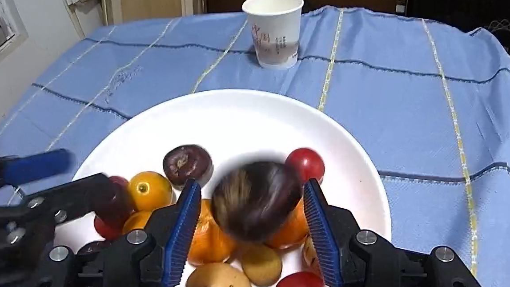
Q1. Checking: how far is the blurred dark round fruit from my camera right now?
A1. 10.6 cm

Q2. Between the oranges and the paper cup, which is further from where the shot was taken?
A2. The paper cup

Q3. Find the true width of the blurred dark round fruit.
A3. 3.2 cm

Q4. Measure the blurred dark round fruit @ (255, 202) to the blue checked tablecloth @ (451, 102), straight line.
A4. 28.8 cm

